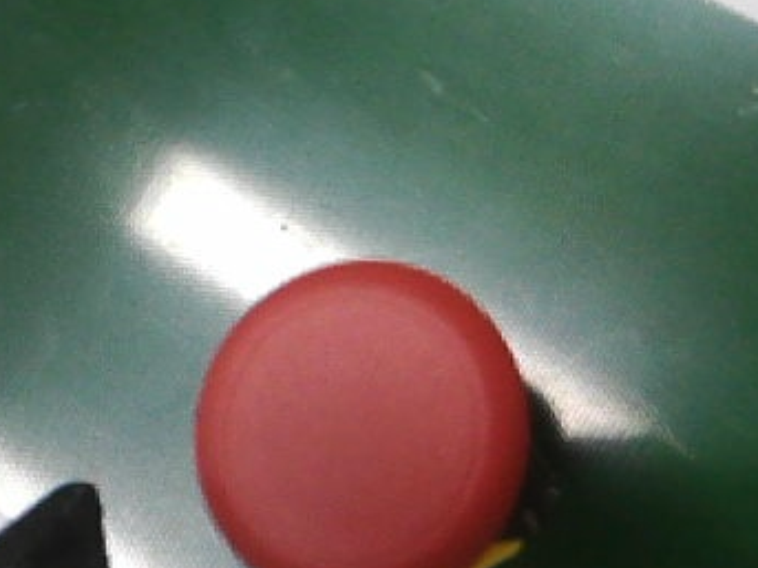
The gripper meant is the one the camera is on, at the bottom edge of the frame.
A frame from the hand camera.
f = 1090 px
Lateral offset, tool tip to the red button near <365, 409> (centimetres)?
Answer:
Maybe 1.3 cm left.
